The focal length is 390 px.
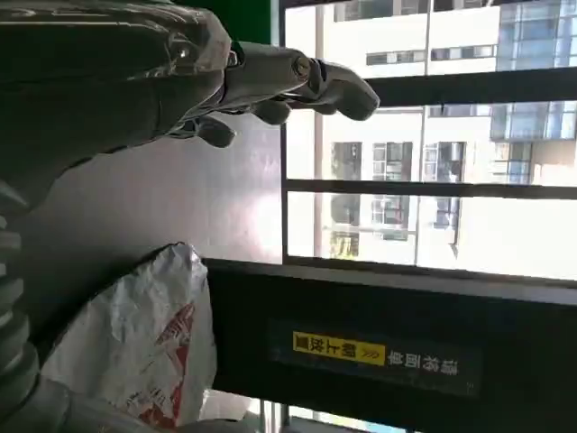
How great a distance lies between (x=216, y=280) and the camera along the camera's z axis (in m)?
0.42

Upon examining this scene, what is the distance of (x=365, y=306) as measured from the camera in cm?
37.1

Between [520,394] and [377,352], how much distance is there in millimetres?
126

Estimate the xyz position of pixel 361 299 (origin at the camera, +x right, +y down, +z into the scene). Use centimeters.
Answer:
(7.0, 8.0, 37.2)

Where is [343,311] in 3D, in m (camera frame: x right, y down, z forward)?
(0.053, 0.094, 0.379)

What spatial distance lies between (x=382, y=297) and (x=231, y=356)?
7.15 inches

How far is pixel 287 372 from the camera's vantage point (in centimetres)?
40.5

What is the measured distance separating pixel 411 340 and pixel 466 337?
0.05 m

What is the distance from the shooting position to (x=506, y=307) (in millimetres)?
330

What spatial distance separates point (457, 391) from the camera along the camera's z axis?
353 millimetres

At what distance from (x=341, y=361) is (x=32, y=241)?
0.953ft

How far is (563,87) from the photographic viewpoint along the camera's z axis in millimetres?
1815

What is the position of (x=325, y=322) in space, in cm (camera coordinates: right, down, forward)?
(3.6, 10.6, 38.6)

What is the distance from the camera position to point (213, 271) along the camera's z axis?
1.378 feet

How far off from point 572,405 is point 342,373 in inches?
7.75

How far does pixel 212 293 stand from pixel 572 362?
13.38 inches

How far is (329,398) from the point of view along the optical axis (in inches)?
15.52

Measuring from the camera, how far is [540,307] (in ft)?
1.05
